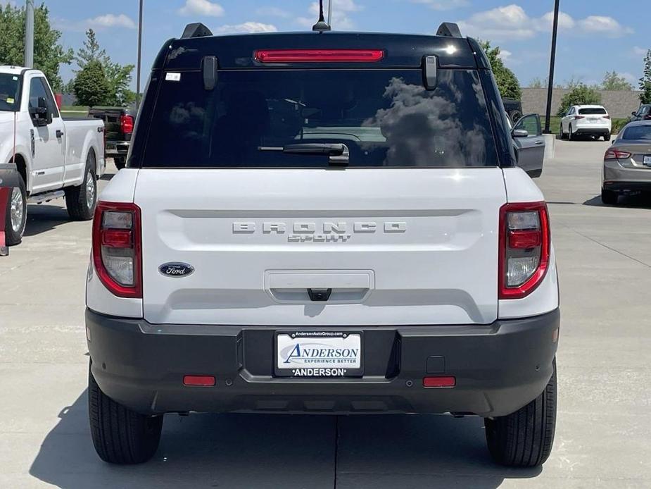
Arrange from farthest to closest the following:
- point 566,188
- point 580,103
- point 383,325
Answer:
1. point 580,103
2. point 566,188
3. point 383,325

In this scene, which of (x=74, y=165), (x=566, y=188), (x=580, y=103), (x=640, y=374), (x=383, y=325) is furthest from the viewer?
(x=580, y=103)

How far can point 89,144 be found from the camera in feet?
48.9

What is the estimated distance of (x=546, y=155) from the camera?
35250 millimetres

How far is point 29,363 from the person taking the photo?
6621mm

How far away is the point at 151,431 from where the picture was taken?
15.7 feet

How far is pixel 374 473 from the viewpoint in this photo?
4.69 metres

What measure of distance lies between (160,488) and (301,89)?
185 cm

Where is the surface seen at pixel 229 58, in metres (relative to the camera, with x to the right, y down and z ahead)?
(-0.40, -0.78, 4.26)

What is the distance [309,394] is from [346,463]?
923mm

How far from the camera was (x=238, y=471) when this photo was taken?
15.5 feet

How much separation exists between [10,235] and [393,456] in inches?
315

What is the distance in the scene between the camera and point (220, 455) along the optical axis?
4.95 meters

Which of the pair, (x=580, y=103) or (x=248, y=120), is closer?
(x=248, y=120)

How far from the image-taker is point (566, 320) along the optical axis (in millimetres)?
8188

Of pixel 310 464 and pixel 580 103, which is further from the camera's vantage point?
pixel 580 103

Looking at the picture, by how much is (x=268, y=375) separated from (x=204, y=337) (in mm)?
295

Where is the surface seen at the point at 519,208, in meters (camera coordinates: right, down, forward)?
(0.77, -0.14, 4.04)

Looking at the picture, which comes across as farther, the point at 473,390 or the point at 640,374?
the point at 640,374

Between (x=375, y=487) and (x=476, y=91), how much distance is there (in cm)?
178

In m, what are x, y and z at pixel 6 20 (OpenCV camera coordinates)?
(-24.19, -16.95, 77.31)

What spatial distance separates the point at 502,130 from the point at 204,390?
5.26 feet

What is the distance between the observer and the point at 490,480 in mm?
4598
